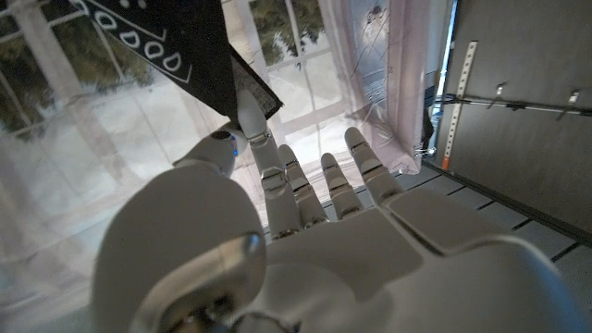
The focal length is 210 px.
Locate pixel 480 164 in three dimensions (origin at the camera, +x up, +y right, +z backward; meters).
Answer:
(0.049, 1.368, -1.489)

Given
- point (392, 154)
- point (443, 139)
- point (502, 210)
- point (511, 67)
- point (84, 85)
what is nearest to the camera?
point (84, 85)

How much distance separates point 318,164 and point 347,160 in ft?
0.29

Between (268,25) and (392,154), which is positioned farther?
(392,154)

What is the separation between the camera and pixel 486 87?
130.4 cm

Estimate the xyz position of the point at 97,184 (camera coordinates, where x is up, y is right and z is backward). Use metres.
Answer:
(-0.025, -0.404, -0.428)

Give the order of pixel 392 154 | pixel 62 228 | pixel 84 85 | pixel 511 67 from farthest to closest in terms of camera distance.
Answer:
1. pixel 511 67
2. pixel 392 154
3. pixel 62 228
4. pixel 84 85

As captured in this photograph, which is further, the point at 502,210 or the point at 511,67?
the point at 502,210

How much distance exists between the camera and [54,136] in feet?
1.28

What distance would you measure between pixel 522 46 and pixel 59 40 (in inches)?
72.51

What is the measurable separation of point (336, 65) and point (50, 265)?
0.80 meters

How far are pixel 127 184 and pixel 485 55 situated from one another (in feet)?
6.12

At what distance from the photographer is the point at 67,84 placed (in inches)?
14.78

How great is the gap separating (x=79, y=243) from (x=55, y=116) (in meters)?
0.27

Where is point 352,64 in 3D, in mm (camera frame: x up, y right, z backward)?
(267, 166, -556)

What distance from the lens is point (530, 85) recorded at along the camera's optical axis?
111.8 centimetres

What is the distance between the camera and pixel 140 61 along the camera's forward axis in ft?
1.26

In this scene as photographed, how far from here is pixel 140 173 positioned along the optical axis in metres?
0.44

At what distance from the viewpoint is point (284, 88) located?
0.47 metres

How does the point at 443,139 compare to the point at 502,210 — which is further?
the point at 443,139

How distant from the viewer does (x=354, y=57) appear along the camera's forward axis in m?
0.56

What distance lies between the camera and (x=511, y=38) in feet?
3.70

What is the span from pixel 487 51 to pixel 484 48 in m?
0.03
